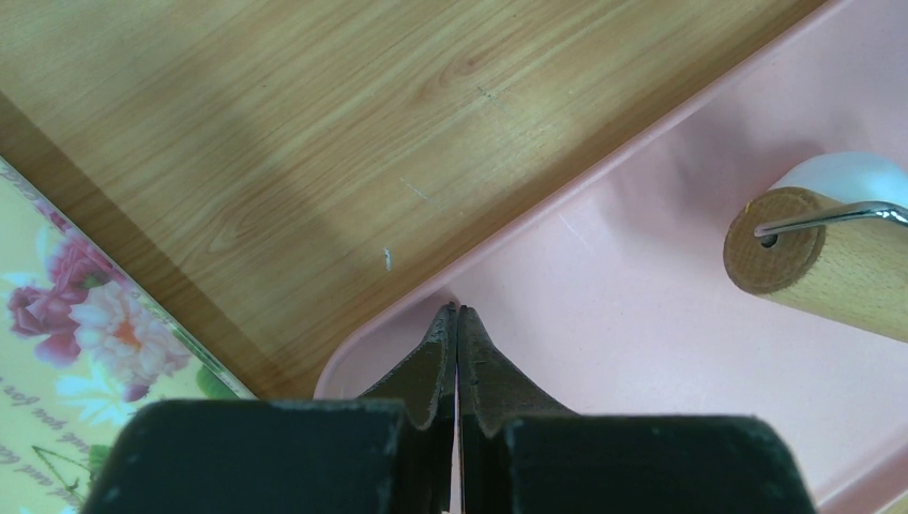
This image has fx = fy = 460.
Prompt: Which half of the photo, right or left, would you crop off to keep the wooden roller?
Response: Left

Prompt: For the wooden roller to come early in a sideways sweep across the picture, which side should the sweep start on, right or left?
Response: Right

